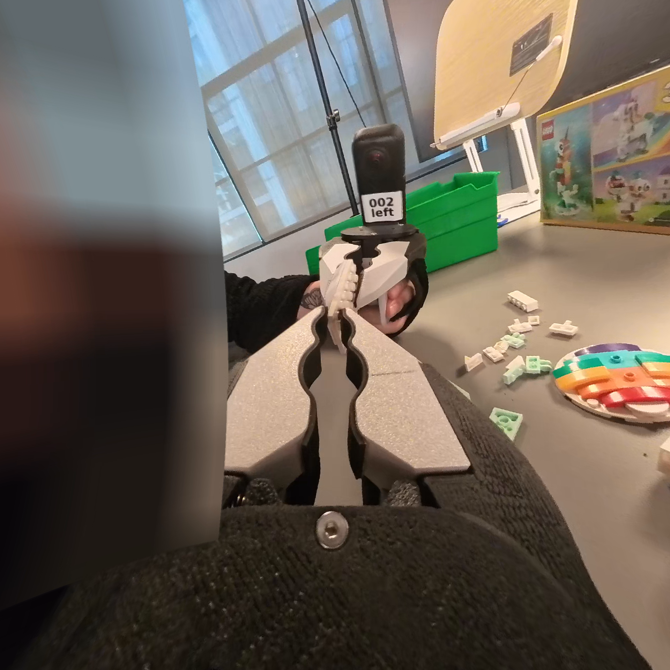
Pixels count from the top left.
camera depth of point 251,409 = 79 mm
depth order point 287,58 vs point 513,519 - farther = Point 287,58
distance from camera to point 661,175 = 264 mm
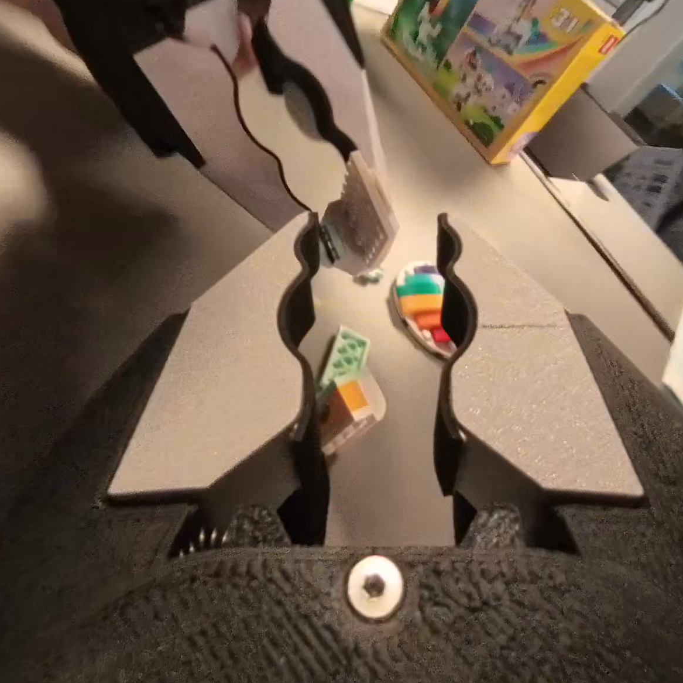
camera depth of point 414,544 = 189 mm
depth order point 672,93 vs point 486,629 - farther = Point 672,93
distance from camera to point 274,251 = 113 mm
